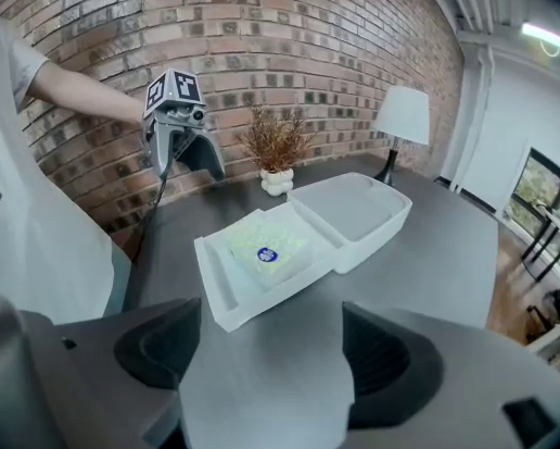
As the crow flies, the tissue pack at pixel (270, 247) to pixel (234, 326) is 14 centimetres.
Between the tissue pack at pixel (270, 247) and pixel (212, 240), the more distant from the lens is pixel (212, 240).
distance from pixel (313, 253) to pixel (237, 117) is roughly 51 centimetres
